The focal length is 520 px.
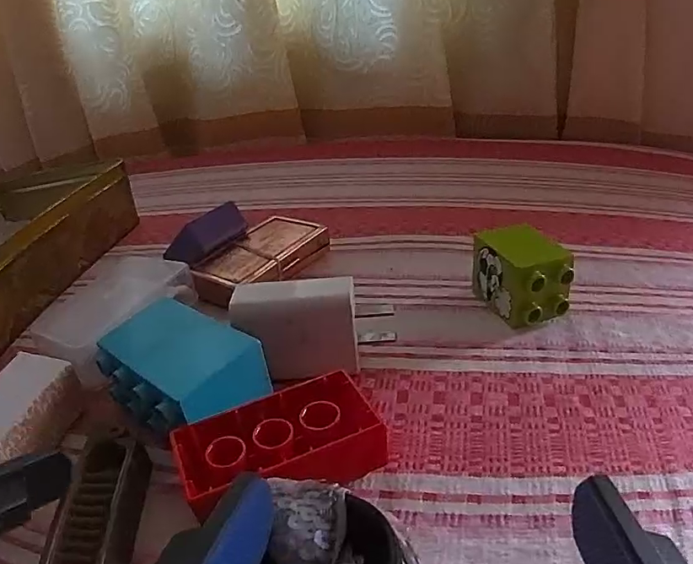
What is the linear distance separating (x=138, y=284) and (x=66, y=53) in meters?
0.393

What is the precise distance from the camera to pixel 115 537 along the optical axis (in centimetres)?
13.9

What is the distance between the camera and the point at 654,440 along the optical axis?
0.175m

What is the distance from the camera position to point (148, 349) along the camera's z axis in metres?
0.197

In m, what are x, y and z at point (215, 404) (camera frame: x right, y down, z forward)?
(-0.048, 0.043, 0.181)

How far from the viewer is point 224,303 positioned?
276 millimetres

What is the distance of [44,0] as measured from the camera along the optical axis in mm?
442

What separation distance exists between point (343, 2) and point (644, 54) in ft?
0.964

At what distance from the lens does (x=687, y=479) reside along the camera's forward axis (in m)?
0.156

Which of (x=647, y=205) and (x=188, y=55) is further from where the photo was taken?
(x=188, y=55)

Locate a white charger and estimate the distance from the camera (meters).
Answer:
(296, 327), 0.209 meters

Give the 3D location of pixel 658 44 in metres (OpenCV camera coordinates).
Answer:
(0.292, -0.246, 0.404)

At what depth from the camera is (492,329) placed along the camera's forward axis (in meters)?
0.246

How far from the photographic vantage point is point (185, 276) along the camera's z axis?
0.901 ft

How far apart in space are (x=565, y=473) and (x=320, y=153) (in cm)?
39.1

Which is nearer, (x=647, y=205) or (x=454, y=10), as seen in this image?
(x=647, y=205)

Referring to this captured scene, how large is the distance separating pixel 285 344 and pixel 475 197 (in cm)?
22.3

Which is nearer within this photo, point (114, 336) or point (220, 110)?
point (114, 336)

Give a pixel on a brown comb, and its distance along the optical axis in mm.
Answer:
(90, 517), 142 mm
